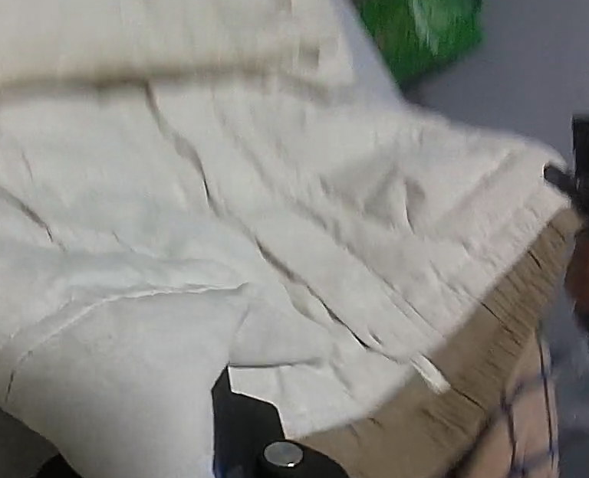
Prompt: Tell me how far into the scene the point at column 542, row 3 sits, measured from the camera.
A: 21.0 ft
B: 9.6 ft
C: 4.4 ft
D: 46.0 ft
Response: C

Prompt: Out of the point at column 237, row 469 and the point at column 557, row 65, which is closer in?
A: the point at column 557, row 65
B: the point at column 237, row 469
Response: B

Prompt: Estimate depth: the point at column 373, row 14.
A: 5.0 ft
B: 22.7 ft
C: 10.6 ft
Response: A

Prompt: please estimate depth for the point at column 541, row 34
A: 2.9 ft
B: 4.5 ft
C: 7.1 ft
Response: B

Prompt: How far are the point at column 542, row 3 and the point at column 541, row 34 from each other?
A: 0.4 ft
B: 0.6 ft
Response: A

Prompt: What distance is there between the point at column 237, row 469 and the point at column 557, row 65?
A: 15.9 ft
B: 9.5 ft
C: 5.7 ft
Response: C

